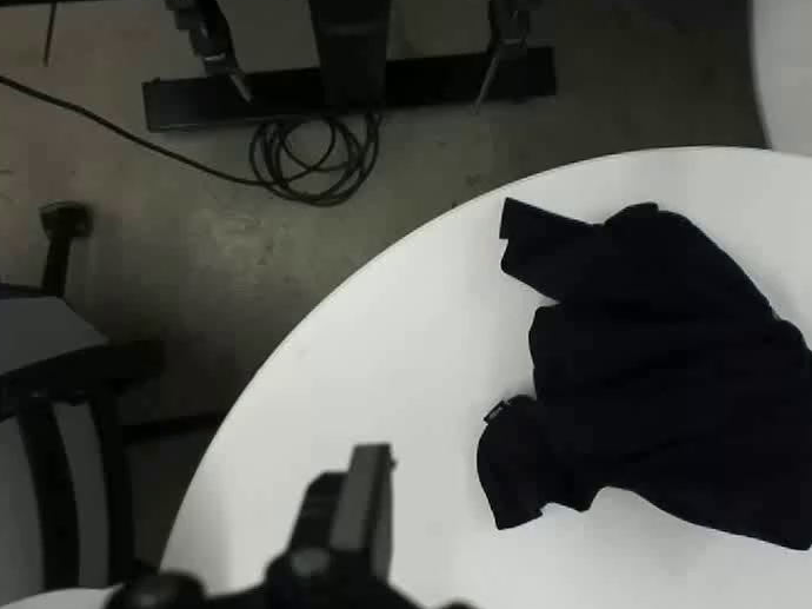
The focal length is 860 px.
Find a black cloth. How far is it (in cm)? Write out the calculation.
Pixel: (678, 411)
Endpoints: (678, 516), (697, 228)
Span in pixels = sqrt((697 - 678)**2 + (516 - 228)**2) = 289 px
Actual span ~ 21.6 cm
Depth = focal length * actual span / span in pixels = 860 * 21.6 / 289 = 64.3 cm
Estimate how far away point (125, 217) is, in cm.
146.2
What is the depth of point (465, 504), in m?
0.697
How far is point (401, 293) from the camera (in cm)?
67.3
